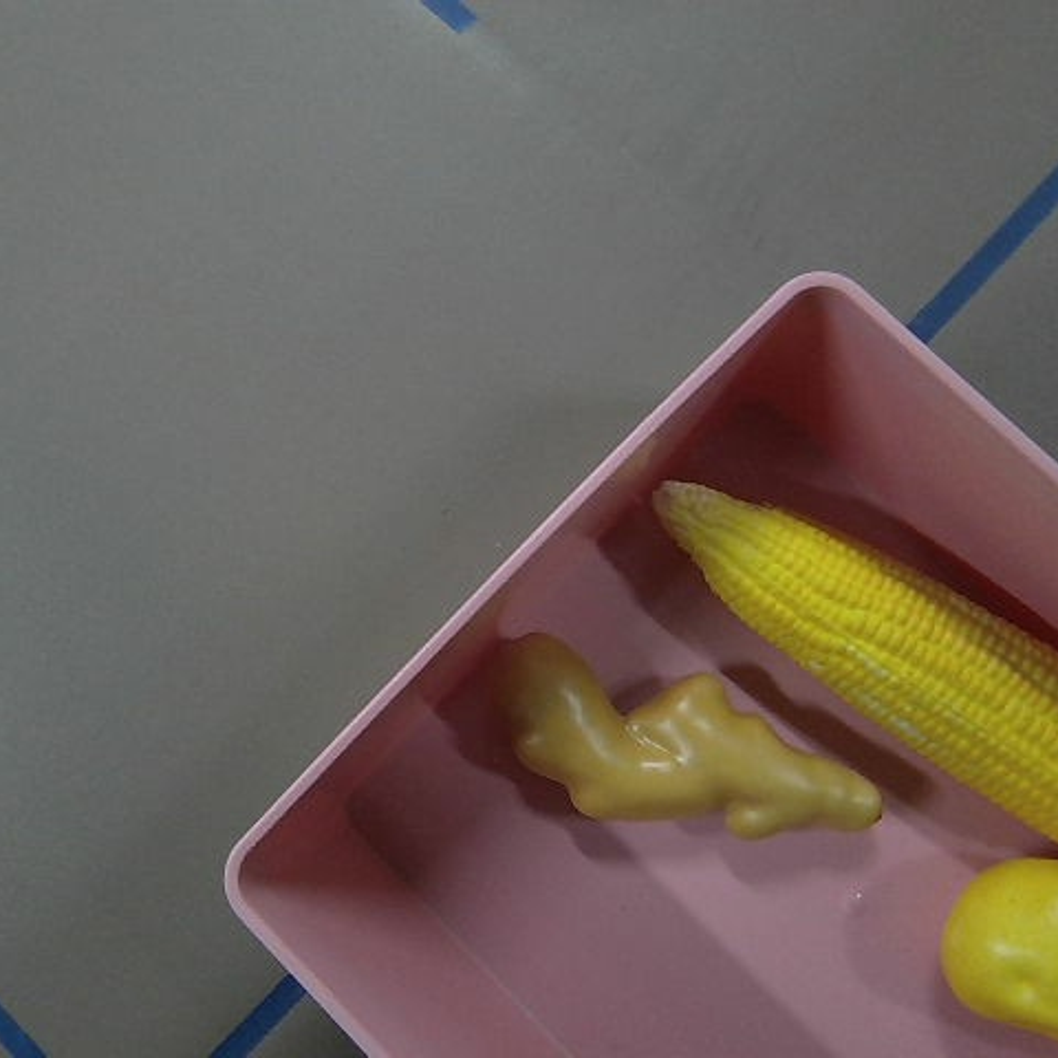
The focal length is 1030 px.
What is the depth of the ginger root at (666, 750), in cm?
33.4
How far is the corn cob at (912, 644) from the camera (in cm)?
33.2
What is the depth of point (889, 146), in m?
0.379
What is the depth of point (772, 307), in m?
0.278
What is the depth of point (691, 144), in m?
0.387
